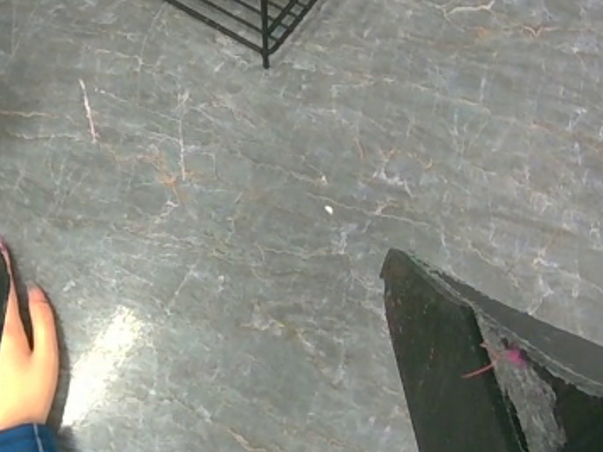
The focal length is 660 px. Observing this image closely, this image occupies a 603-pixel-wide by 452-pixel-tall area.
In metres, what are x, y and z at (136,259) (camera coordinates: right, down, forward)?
(-0.135, 0.028, 0.534)

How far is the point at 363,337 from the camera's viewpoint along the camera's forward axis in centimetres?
52.1

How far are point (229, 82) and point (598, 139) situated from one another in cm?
31.0

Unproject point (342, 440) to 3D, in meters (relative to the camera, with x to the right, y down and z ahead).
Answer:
(0.028, 0.154, 0.499)

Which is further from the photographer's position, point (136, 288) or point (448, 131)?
point (448, 131)

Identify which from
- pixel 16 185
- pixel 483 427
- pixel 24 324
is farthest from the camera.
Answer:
pixel 16 185

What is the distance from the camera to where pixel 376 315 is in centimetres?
52.6

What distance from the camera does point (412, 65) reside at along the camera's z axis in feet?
1.941

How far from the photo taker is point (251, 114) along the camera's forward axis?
1.886 feet

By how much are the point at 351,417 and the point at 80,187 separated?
287 millimetres

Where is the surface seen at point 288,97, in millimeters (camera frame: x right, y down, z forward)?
(-12, -113, 580)

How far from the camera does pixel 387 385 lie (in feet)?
1.678

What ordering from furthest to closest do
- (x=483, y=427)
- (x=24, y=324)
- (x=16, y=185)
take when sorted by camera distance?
(x=16, y=185)
(x=24, y=324)
(x=483, y=427)

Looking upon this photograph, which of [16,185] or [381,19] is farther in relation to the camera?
[381,19]

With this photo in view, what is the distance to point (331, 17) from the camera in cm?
60.5

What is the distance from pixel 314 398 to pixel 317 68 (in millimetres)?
280

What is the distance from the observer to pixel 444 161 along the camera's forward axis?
0.565m

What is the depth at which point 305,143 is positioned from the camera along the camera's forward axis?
0.568 metres

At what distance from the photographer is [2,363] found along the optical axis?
1.540 feet

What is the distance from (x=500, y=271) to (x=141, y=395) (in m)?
0.291

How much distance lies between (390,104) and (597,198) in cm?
17.7

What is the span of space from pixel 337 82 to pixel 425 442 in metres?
0.486
